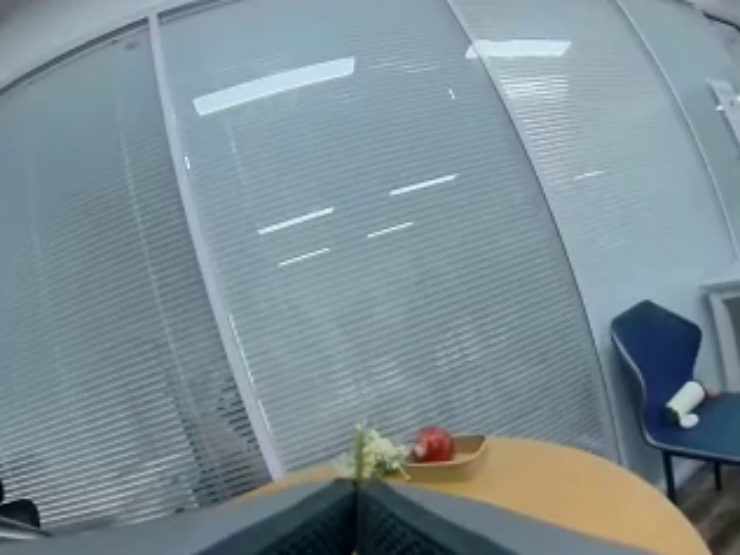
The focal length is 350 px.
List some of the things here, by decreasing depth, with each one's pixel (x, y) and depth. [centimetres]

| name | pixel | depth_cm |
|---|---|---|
| wooden tray | [469, 450] | 67.3 |
| red apple | [432, 446] | 66.2 |

